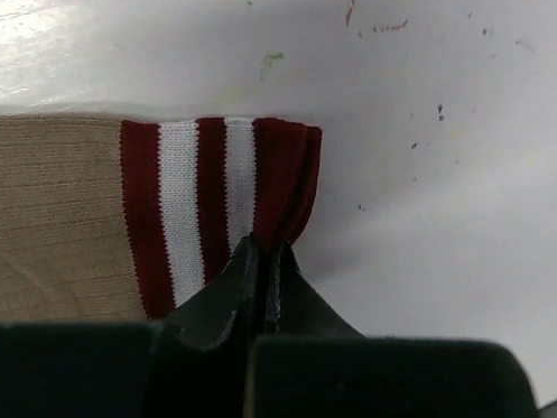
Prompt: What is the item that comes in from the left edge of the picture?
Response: A tan knitted item, possibly a sock

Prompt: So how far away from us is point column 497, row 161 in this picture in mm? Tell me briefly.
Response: 178 mm or so.

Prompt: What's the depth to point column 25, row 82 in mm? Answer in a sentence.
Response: The depth is 123 mm.

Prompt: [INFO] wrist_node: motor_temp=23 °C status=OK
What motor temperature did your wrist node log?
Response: The logged motor temperature is 23 °C.

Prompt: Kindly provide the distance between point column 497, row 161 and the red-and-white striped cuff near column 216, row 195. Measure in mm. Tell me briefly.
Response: roughly 117 mm

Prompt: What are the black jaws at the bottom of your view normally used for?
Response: Gripping and holding objects

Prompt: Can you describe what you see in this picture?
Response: A black gripper is at the edge of a tan knitted item with dark red and white stripes, which lies on a white surface marked with small coloured specks.

